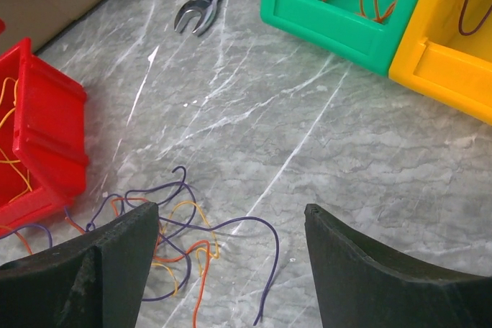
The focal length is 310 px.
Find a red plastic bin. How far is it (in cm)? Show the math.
Location: (40, 134)
Edges: (4, 224), (34, 56)
Apparent size = sqrt((34 - 4)**2 + (224 - 56)**2) = 171 px
True size ~ 17.2 cm
Depth = focal length * true size / apparent size = 310 * 17.2 / 171 = 31.2 cm
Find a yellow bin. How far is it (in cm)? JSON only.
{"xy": [477, 70], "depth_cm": 16.6}
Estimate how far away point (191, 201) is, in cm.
27.0
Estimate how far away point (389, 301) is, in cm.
6.4
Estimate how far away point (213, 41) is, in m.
0.32
